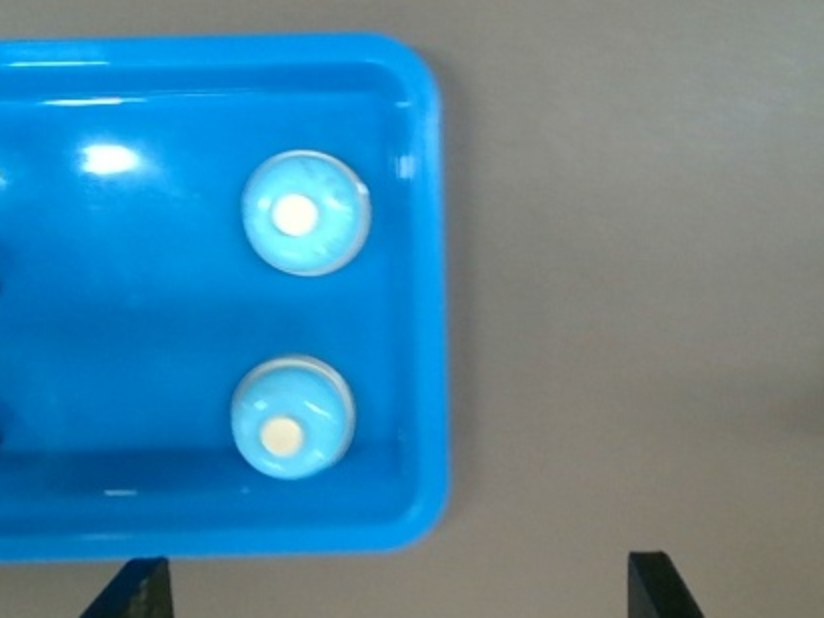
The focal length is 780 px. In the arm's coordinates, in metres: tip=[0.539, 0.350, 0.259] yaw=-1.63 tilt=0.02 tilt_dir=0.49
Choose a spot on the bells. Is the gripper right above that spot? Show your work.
Bells: pixel (309, 213)
Spot straight below the gripper: (430, 360)
Gap right in the picture ~ -0.057 m
Gap up in the picture ~ 0.075 m
Picture right, in the arm's axes = (cos(yaw), sin(yaw)) = (cos(-1.63), sin(-1.63)) = (-0.059, -0.998)
Picture up, in the arm's axes = (-sin(yaw), cos(yaw)) = (0.998, -0.059)
Move = gap right * picture right + gap up * picture up = -0.057 * (-0.059, -0.998) + 0.075 * (0.998, -0.059) = (0.078, 0.052) m
Target = tip + move = (0.539, 0.350) + (0.078, 0.052) = (0.617, 0.402) m
Length of the move = sqrt(0.078**2 + 0.052**2) = 0.094 m
Lined up (within 0.02 m)? 0.094 >= 0.02, so no
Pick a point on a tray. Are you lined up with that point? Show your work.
Tray: pixel (431, 307)
Spot straight below the gripper: (430, 360)
Gap right in the picture ~ 0.000 m
Gap up in the picture ~ 0.027 m
Picture right, in the arm's axes = (cos(yaw), sin(yaw)) = (cos(-1.63), sin(-1.63)) = (-0.059, -0.998)
Picture up, in the arm's axes = (-sin(yaw), cos(yaw)) = (0.998, -0.059)
Move = gap right * picture right + gap up * picture up = 0.000 * (-0.059, -0.998) + 0.027 * (0.998, -0.059) = (0.027, -0.002) m
Target = tip + move = (0.539, 0.350) + (0.027, -0.002) = (0.566, 0.348) m
Length of the move = sqrt(0.027**2 + (-0.002)**2) = 0.027 m
Lined up (within 0.02 m)? 0.027 >= 0.02, so no
